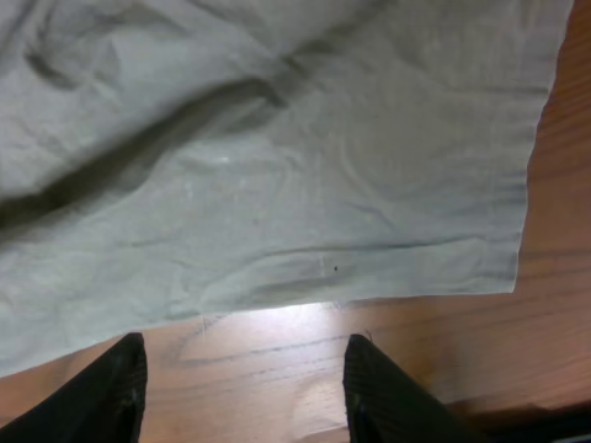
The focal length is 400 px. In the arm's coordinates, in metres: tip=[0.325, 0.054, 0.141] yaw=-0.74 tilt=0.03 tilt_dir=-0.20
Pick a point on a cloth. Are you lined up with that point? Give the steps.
Cloth: pixel (149, 161)
Where the gripper would land: (242, 179)
Offset right in the picture: about -0.048 m
Offset up in the picture: about 0.014 m
Picture right, in the arm's axes = (cos(yaw), sin(yaw)) = (cos(-0.74), sin(-0.74)) = (0.738, -0.674)
Picture up, in the arm's axes = (-sin(yaw), cos(yaw)) = (0.674, 0.738)
Move = offset right * picture right + offset up * picture up = -0.048 * (0.738, -0.674) + 0.014 * (0.674, 0.738) = (-0.026, 0.043) m
Target = tip + move = (0.325, 0.054) + (-0.026, 0.043) = (0.299, 0.097) m
Distance to move = sqrt((-0.026)^2 + 0.043^2) = 0.050 m
Lined up (within 0.02 m)? 0.050 >= 0.02, so no
